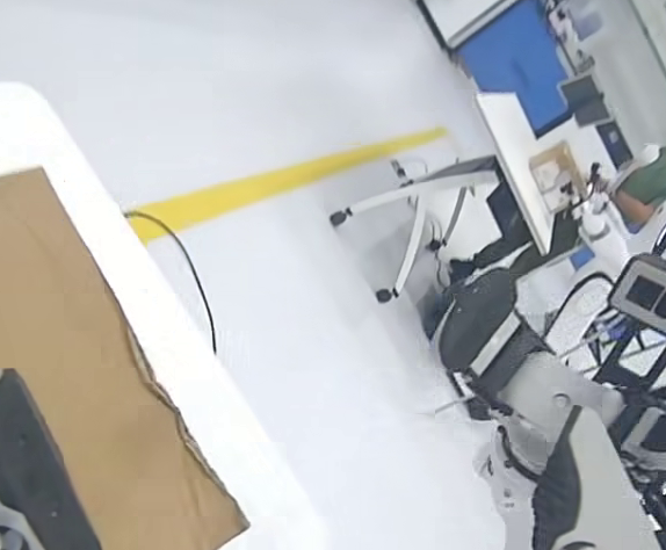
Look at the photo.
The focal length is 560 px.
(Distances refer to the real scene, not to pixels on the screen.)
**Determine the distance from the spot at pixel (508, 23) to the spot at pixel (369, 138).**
Measured point to point, the spot at pixel (508, 23) and the spot at pixel (369, 138) are 3.07 metres apart.

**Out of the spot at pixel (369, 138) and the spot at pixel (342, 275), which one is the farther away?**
Ranking the spot at pixel (369, 138) and the spot at pixel (342, 275) by depth, the farther comes out as the spot at pixel (369, 138).

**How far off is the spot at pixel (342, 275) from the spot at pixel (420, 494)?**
The real-world distance between the spot at pixel (420, 494) and the spot at pixel (342, 275) is approximately 0.95 metres.

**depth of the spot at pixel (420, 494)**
The distance between the lens and the spot at pixel (420, 494) is 2.05 metres.

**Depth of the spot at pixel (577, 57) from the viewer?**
The distance from the camera to the spot at pixel (577, 57) is 5.80 metres.

